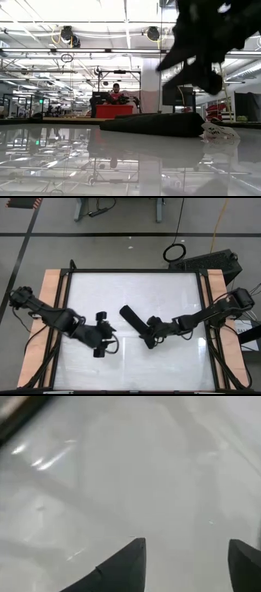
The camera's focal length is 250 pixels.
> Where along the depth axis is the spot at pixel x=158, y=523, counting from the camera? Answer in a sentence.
The z-distance from the camera to the spot at pixel x=158, y=523 is 221 mm.
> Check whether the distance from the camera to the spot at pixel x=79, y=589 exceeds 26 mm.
yes
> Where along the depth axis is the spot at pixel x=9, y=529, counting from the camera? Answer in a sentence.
The distance between the lens and the spot at pixel x=9, y=529 is 376 mm.
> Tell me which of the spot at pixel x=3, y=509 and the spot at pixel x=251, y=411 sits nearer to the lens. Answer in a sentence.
Of the two, the spot at pixel x=3, y=509 and the spot at pixel x=251, y=411, the one nearest the camera is the spot at pixel x=251, y=411.
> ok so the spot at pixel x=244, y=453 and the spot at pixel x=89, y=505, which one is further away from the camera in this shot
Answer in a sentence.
Comparing the spot at pixel x=89, y=505 and the spot at pixel x=244, y=453, the more distant object is the spot at pixel x=89, y=505.
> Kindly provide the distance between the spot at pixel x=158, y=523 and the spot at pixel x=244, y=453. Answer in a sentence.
The vector from the spot at pixel x=158, y=523 to the spot at pixel x=244, y=453 has a length of 94 mm.
